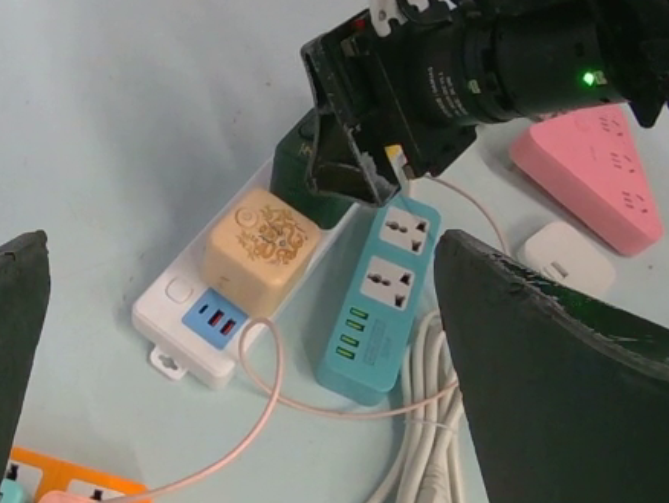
Nudge the pink triangular socket block @ [573, 152] a little rightward in the picture: are the teal power strip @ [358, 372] and the pink triangular socket block @ [573, 152] then closer together or further apart?
=> further apart
If a robot misplaced the pink triangular socket block @ [573, 152] onto the teal power strip's location, which direction in the image fixes it, left or right?
=> right
